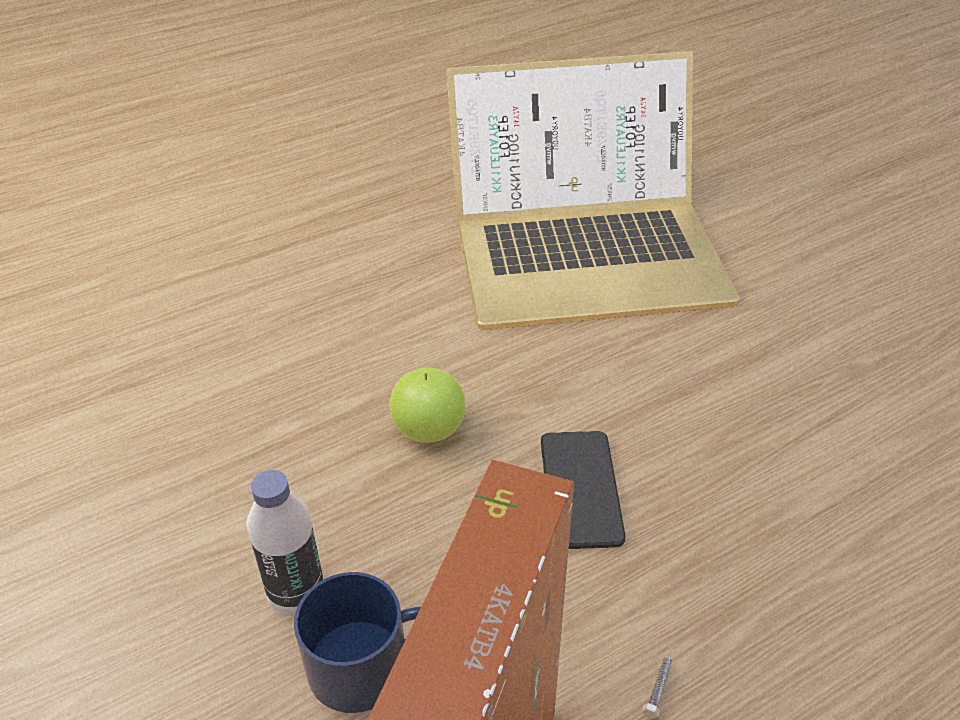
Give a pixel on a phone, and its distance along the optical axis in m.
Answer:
[591,486], 0.965 m

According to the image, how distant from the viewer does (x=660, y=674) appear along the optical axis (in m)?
0.81

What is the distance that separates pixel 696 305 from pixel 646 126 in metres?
0.28

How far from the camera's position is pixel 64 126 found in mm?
1541

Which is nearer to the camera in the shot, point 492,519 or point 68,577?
point 492,519

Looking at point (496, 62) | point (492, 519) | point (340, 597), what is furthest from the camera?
point (496, 62)

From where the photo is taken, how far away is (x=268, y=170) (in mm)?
1434

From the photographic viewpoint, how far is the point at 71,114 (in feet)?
5.15

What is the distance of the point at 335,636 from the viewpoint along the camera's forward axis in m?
0.85

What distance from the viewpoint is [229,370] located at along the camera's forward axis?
1110 mm

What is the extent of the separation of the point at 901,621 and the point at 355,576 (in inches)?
19.32

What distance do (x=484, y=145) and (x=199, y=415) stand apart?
1.713 ft

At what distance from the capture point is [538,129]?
1279 mm

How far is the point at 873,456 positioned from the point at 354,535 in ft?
1.79

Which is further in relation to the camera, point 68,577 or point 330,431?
point 330,431

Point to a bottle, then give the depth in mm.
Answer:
[282, 542], 795 mm

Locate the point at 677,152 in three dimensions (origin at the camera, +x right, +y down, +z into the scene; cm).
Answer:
(27.2, -28.6, 131.0)

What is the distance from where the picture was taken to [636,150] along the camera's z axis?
1303mm

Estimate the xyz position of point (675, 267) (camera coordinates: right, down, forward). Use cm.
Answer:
(25.2, -11.9, 122.5)
